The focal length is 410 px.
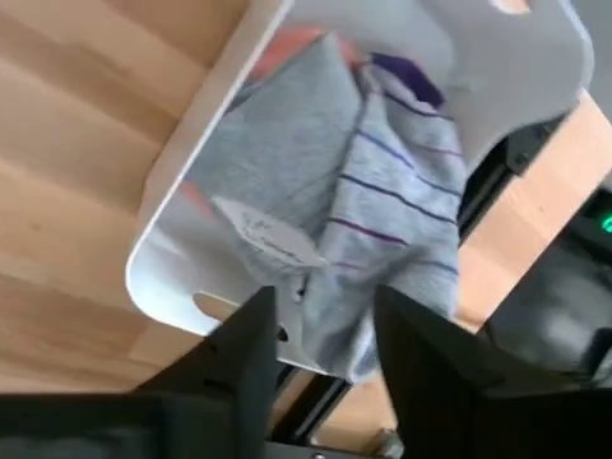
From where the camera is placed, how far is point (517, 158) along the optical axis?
0.278 m

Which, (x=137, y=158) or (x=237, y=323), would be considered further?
(x=137, y=158)

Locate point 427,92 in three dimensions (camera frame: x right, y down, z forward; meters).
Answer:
(0.060, -0.068, 0.207)

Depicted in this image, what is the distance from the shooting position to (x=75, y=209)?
20.9 centimetres

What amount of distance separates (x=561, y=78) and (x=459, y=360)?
7.33 inches

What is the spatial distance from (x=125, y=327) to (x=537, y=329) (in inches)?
66.73

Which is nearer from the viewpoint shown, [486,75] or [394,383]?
[394,383]

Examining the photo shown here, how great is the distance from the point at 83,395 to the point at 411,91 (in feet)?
0.649

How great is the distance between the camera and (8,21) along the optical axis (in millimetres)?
164

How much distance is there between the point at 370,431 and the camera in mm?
401

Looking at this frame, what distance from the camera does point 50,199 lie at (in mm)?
202

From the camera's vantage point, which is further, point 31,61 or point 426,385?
point 31,61

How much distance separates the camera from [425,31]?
0.759ft

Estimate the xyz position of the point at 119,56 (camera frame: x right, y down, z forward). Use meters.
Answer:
(-0.085, -0.079, 0.185)

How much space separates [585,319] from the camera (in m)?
1.607

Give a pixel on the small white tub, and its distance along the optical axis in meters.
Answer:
(182, 218), 0.225 meters

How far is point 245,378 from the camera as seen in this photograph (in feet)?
0.205

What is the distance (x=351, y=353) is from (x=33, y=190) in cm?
17.1
